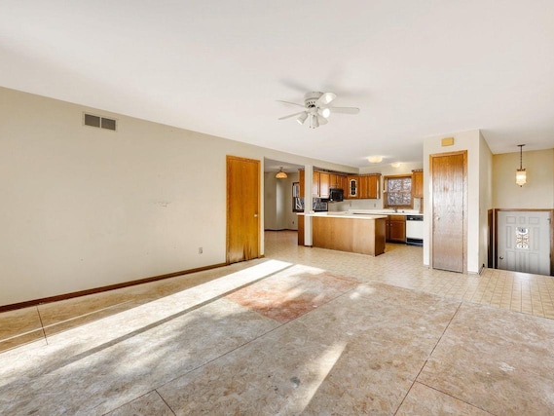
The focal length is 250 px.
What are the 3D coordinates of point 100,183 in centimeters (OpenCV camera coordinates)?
(-247, -34, 369)

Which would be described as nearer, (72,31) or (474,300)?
(72,31)

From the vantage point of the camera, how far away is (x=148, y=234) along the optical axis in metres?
4.16

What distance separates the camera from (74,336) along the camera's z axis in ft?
8.12

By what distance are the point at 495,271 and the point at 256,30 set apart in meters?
5.56

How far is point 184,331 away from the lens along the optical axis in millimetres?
2506

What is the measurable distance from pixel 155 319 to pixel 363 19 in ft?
11.0

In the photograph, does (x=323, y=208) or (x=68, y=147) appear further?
(x=323, y=208)

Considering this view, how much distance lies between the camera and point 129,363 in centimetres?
202

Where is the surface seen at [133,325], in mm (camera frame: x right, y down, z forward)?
(-1449, 1202, 2654)

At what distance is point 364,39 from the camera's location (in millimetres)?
1989

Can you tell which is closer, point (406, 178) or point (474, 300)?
point (474, 300)

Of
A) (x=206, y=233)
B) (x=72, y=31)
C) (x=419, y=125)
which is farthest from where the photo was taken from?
(x=206, y=233)

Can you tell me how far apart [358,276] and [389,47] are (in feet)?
10.9

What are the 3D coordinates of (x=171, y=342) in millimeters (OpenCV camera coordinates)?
(-935, 1206, 2318)

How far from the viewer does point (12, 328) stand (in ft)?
8.76

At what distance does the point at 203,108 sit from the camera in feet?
11.6

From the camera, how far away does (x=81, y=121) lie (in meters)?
3.54

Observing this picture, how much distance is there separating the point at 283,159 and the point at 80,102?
13.2ft

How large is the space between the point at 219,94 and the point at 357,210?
6741 millimetres

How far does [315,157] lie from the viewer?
23.4 feet

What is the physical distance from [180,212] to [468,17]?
4.37m

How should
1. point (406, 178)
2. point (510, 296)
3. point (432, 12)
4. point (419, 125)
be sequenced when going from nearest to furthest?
point (432, 12) < point (510, 296) < point (419, 125) < point (406, 178)
